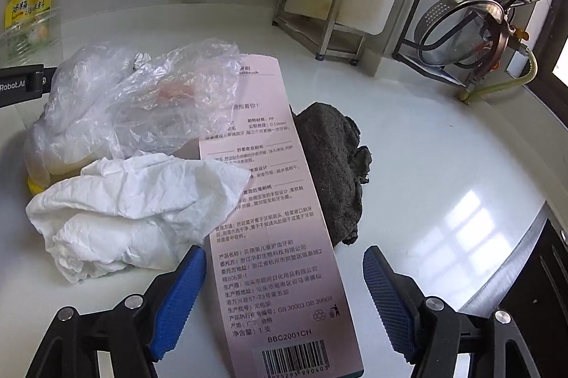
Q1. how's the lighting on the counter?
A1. it's bright, with a strong glare reflecting off the right side of the counter.

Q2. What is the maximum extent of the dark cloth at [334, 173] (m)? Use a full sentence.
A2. In the real world, the longest dimension of the dark cloth at [334, 173] is about 0.069 m.

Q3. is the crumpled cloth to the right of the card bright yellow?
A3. no, it's dark grey

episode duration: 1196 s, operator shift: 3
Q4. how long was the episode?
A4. 1196 s

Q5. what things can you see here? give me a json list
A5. ["clear plastic bag", "crumpled white tissue", "pink package card", "dark crumpled cloth", "gripper fingers", "metal rack", "hose", "white countertop"]

